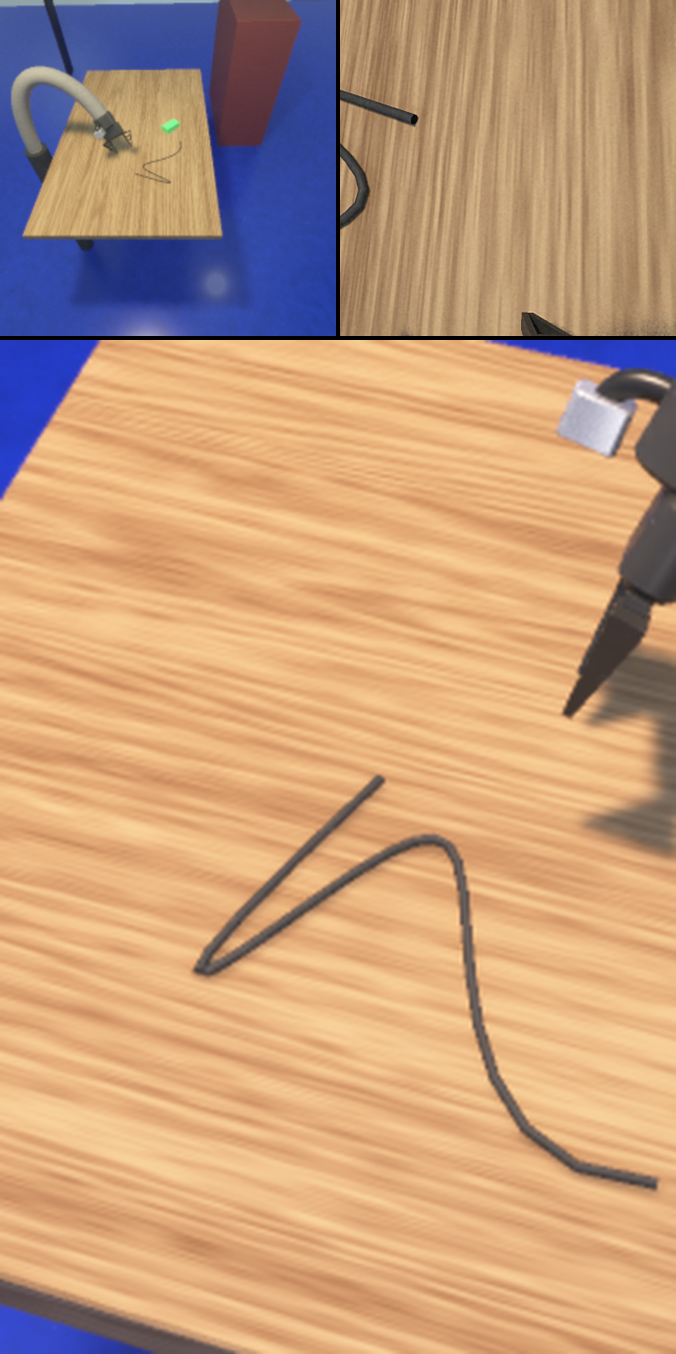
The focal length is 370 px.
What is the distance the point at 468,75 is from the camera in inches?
6.90

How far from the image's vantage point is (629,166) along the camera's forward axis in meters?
0.138

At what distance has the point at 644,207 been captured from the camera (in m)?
0.133

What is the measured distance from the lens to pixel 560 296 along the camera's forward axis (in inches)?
5.38

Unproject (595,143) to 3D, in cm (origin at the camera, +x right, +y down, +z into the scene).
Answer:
(3.3, -0.9, 14.5)

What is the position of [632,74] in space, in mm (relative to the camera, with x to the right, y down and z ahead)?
(47, -36, 145)

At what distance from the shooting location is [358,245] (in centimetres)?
17.9

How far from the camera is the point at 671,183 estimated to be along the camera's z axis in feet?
0.431

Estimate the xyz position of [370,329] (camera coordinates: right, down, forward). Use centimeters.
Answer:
(-6.4, 7.5, 16.5)

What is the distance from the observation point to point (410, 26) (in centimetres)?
19.8

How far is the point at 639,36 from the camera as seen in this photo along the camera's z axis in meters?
0.147

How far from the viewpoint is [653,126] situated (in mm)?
138
